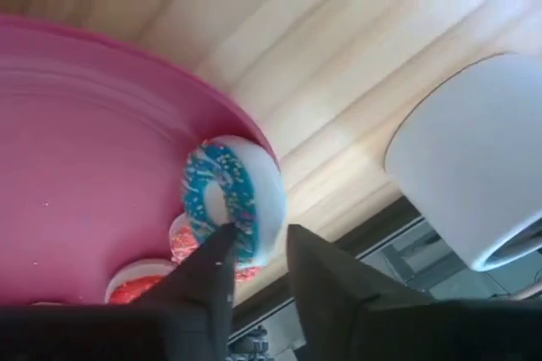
Taking x to grow rightward, would the offset dx = x_centre - x_object for the magenta dish at x=35, y=159 be positive or negative? Positive
Would the magenta dish at x=35, y=159 mostly fit inside a crop of the image's left half? Yes
